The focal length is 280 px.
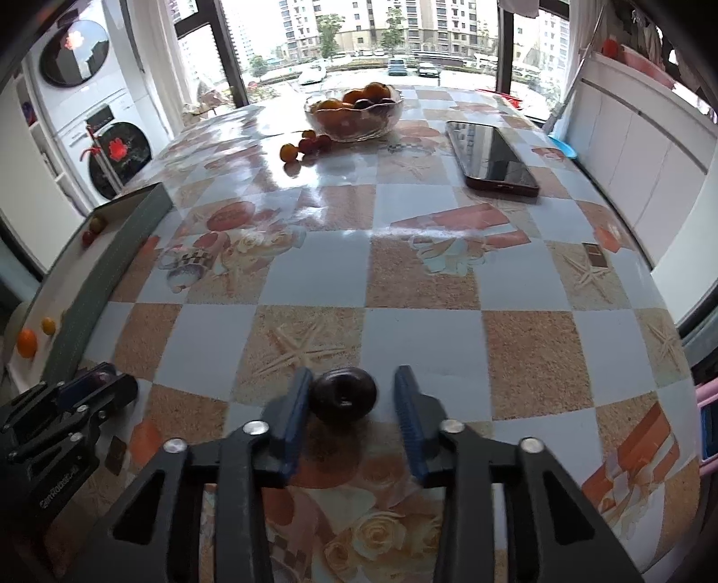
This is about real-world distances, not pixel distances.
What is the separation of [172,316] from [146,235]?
0.14m

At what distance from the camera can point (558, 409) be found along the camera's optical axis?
4.14 inches

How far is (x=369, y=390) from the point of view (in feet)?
0.35

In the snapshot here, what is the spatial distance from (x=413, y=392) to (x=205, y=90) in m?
1.85

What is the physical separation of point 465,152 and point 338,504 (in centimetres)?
30.4

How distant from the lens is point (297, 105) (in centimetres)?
43.1

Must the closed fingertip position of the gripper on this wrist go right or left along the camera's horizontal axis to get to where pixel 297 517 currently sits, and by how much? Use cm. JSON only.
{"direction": "left", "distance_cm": 2.5}

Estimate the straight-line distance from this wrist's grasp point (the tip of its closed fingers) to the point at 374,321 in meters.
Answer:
0.04

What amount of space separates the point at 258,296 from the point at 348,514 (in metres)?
0.13

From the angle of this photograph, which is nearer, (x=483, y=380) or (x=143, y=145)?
(x=483, y=380)

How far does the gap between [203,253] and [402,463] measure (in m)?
0.21

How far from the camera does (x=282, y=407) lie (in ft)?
0.30

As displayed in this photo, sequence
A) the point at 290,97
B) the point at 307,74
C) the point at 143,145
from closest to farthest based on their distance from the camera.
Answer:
1. the point at 290,97
2. the point at 143,145
3. the point at 307,74

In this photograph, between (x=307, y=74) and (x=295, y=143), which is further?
(x=307, y=74)

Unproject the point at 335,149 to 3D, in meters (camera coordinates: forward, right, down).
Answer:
(0.278, -0.018, -0.179)

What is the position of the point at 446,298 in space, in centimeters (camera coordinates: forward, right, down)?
(15.2, 5.4, -0.5)

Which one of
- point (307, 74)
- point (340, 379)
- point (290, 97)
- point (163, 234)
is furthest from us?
point (307, 74)

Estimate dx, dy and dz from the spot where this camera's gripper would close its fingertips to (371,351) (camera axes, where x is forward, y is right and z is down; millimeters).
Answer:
(11, 9, -14)

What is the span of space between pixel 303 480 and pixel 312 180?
24.0cm

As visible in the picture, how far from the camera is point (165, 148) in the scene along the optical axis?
472mm

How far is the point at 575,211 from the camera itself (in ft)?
0.59

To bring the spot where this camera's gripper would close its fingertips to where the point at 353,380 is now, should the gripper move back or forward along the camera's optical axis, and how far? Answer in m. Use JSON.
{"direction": "back", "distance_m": 0.022}

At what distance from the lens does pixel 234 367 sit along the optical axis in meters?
0.14

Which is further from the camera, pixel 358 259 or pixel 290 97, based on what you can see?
pixel 290 97

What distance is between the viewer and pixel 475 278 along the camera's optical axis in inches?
6.18

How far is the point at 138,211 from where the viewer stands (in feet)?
0.71

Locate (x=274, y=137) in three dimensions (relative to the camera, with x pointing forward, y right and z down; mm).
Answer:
(333, -111, -243)
